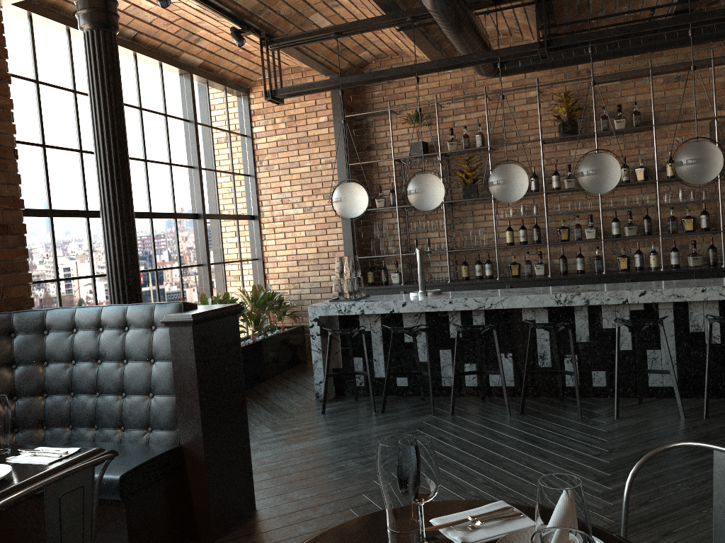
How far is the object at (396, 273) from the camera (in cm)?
767.7
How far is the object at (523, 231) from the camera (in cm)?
718.0
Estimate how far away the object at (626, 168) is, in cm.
677.3
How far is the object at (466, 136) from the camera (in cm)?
729.6
